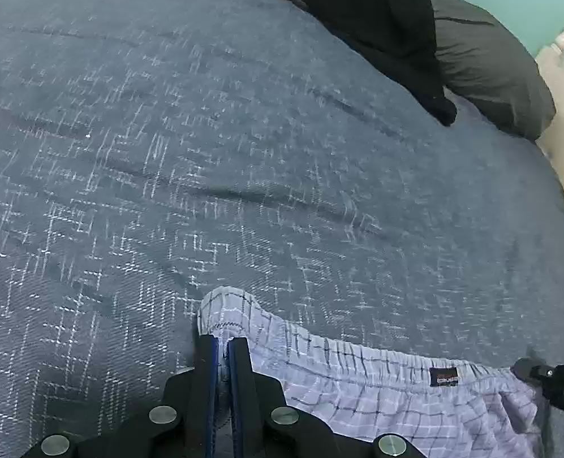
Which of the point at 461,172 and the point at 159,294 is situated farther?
the point at 461,172

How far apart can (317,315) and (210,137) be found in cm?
13.5

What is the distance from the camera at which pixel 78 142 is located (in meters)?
0.173

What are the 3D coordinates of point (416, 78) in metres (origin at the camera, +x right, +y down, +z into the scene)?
(0.270, -0.290, 0.598)

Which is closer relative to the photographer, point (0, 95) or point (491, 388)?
point (0, 95)

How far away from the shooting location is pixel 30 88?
17.6 cm

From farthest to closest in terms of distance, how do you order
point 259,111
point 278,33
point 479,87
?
point 479,87 > point 278,33 > point 259,111

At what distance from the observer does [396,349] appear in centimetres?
20.8

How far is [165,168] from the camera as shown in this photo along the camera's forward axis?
19.3cm

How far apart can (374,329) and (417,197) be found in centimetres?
18.2

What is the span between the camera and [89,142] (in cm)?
17.7

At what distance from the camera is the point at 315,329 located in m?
0.184

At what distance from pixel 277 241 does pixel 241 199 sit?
0.033 metres

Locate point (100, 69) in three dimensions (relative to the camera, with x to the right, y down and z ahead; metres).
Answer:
(-0.131, -0.125, 0.218)

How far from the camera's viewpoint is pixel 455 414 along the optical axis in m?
0.188

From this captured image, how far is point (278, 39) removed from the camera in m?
0.408

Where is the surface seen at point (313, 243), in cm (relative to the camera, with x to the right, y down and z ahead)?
(2.0, 0.9, 22.0)

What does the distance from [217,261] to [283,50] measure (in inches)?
12.56

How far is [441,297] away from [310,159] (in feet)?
0.510

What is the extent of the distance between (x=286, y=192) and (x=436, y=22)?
73.3 centimetres

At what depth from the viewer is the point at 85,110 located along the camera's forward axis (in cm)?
18.8

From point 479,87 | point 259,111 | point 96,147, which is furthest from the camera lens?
point 479,87

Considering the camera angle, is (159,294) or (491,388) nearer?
(159,294)
